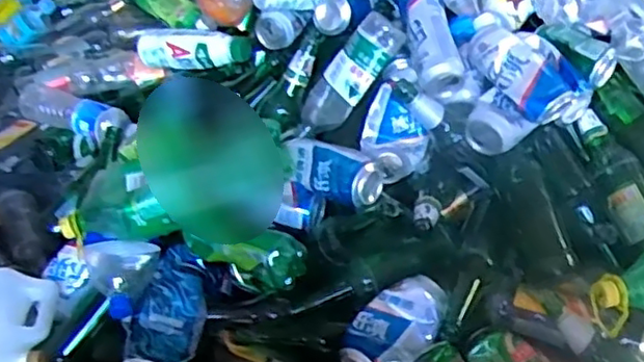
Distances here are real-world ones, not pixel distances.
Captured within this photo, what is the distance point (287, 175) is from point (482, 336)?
1.118ft

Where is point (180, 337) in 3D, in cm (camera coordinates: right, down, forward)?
(-18.4, 20.3, 88.3)

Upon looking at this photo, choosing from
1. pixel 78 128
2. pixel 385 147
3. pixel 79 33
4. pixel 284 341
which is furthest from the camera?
pixel 79 33

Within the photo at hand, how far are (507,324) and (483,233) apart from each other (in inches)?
4.93

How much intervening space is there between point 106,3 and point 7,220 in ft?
1.738

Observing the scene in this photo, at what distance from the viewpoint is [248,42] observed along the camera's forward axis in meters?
1.103

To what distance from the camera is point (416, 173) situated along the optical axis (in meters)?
1.001

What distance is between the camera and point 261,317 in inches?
36.91

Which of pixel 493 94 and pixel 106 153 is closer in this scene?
pixel 493 94

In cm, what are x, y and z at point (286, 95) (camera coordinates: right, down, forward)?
(-5.3, -12.6, 99.7)

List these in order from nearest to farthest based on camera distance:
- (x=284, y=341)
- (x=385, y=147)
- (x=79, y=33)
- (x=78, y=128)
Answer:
1. (x=284, y=341)
2. (x=385, y=147)
3. (x=78, y=128)
4. (x=79, y=33)

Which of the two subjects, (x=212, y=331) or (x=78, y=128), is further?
(x=78, y=128)

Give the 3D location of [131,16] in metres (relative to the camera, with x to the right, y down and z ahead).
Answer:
(-0.385, -0.333, 1.373)

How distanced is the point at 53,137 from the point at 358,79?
55.7 centimetres

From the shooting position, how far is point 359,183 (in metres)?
0.893

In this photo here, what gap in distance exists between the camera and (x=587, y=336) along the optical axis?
0.823 m

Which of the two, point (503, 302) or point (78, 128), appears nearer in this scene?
point (503, 302)

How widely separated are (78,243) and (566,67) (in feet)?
2.339

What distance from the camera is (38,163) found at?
1289mm

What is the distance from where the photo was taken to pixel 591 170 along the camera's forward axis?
0.948 m

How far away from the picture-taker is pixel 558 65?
936mm

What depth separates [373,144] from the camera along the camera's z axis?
39.01 inches

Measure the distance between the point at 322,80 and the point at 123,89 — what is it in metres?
0.408
